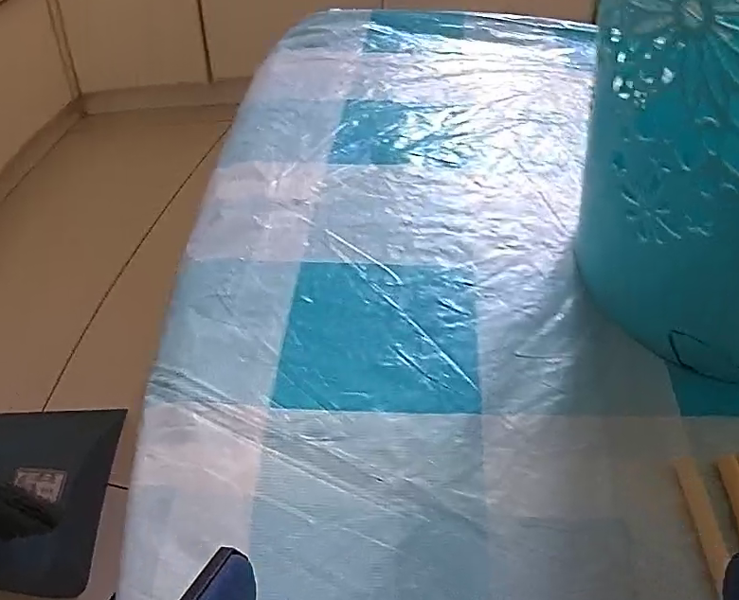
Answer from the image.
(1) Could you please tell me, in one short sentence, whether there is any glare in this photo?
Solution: Yes, bright light reflects off the shiny, wrinkled covering near the top of the table.
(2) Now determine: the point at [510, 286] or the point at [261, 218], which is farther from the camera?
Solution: The point at [261, 218]
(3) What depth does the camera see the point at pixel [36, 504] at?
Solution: Around 0.418 meters
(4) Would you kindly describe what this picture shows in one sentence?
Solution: A table with a shiny teal, pale blue and white checked cover holds a teal container with a flower pattern and some light-coloured sticks, with a tiled floor and a dark object with a label to the left.
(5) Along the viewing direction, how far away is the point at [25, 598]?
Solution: Around 0.507 meters
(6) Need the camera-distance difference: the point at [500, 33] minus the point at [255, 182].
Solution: Around 0.096 meters
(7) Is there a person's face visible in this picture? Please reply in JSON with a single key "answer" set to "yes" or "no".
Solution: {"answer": "no"}
